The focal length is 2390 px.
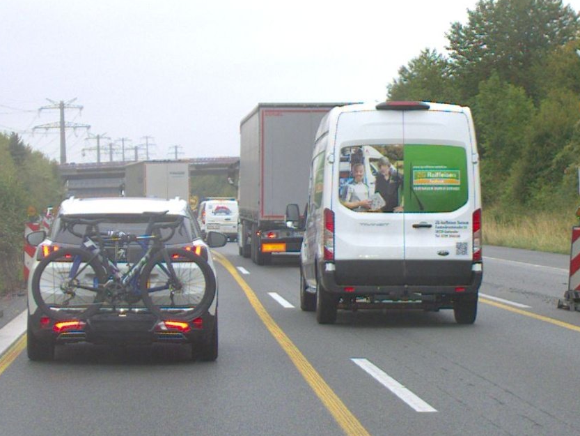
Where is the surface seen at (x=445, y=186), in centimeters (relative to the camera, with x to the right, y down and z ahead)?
(189, -38, 2896)

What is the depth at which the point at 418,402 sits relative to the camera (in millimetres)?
18398

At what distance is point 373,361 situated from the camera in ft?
75.9

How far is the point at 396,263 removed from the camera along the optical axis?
94.5 feet

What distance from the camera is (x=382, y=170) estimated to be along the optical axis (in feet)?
94.9

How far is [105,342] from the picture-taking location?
21.0 meters

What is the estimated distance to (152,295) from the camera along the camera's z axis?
2128 cm

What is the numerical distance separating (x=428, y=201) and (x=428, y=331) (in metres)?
1.67

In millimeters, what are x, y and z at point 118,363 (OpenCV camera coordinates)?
(-1508, 1261, 20887)

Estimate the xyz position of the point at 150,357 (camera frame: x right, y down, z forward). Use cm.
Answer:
(-123, 122, 2104)

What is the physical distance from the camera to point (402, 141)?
29.0 meters

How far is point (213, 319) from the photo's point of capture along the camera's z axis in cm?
2152

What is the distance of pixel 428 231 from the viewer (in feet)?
94.7
